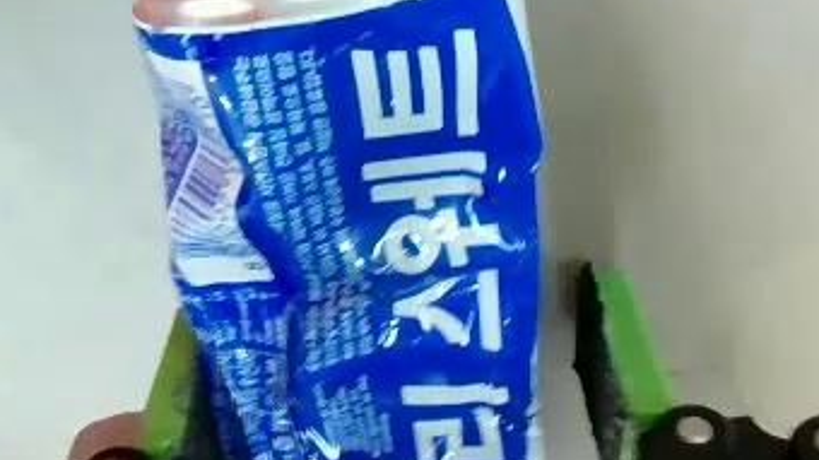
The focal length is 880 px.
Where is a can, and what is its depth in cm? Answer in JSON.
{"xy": [350, 114], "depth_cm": 10.0}
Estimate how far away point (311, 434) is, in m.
0.111
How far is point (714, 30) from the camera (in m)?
0.134
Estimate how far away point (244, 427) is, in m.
0.112
